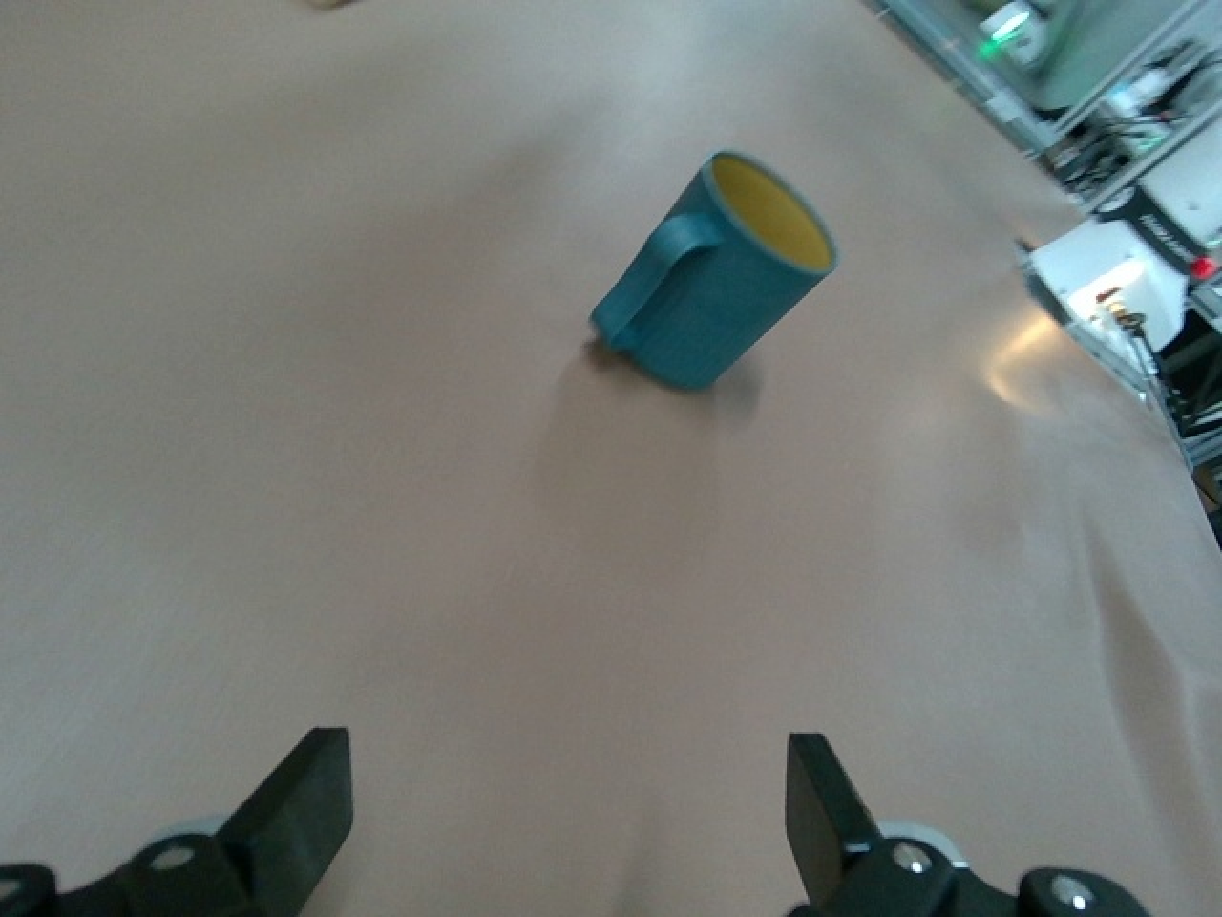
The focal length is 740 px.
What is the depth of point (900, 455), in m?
0.490
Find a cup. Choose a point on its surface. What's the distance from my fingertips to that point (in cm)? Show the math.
Where the fingertips would meet: at (570, 746), depth ~ 16.4 cm
Cup: at (739, 247), depth ~ 31.8 cm
Ahead = object depth - fingertip depth = 31.8 - 16.4 = 15.4 cm
Right of the fingertips ~ 6.3 cm
Down from the fingertips ~ -15.6 cm
Straight-line distance = sqrt(ahead**2 + right**2 + down**2) = sqrt(15.4**2 + 6.3**2 + (-15.6)**2) = 22.8 cm
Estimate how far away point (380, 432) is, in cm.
27.8
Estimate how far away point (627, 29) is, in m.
0.649
